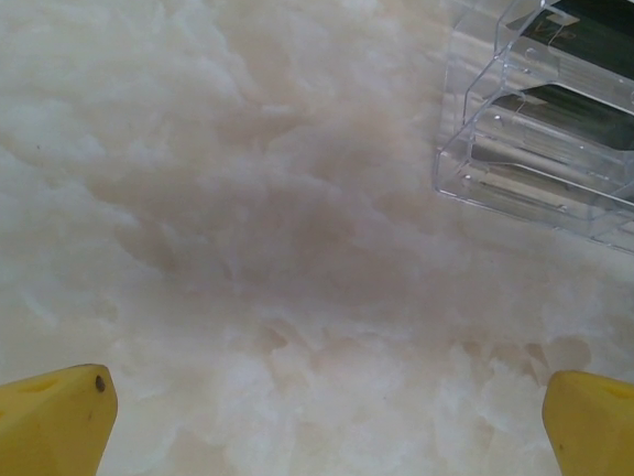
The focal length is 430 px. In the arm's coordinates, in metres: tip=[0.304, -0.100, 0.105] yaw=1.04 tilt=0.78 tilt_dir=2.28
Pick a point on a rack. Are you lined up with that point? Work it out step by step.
Rack: pixel (510, 174)
Spot straight below the gripper: (259, 371)
Offset right in the picture ≈ 0.132 m
Offset up in the picture ≈ 0.104 m
Picture right, in the arm's axes = (cos(yaw), sin(yaw)) = (cos(1.04), sin(1.04)) = (0.506, 0.862)
Picture up, in the arm's axes = (-sin(yaw), cos(yaw)) = (-0.862, 0.506)
Move = offset right · picture right + offset up · picture up = 0.132 · (0.506, 0.862) + 0.104 · (-0.862, 0.506) = (-0.023, 0.166) m
New position = tip + move = (0.304, -0.100) + (-0.023, 0.166) = (0.281, 0.066) m
Distance to move = √((-0.023)² + 0.166²) = 0.168 m
Lined up (within 0.02 m)? 0.168 ≥ 0.02, so no
